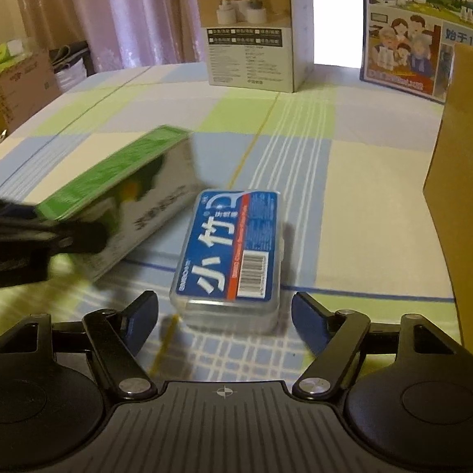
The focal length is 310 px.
Would a person carrying the cardboard box at x=139, y=187 over to the blue label at x=228, y=261 have to move it toward the right or the left side of the photo?
A. right B. left
A.
Does the blue label at x=228, y=261 span more than 0.8 inches in width?
A. Yes B. No
A.
The cardboard box at x=139, y=187 remains still. In the picture, must the blue label at x=228, y=261 travel down or up to get to it?
A. down B. up
B.
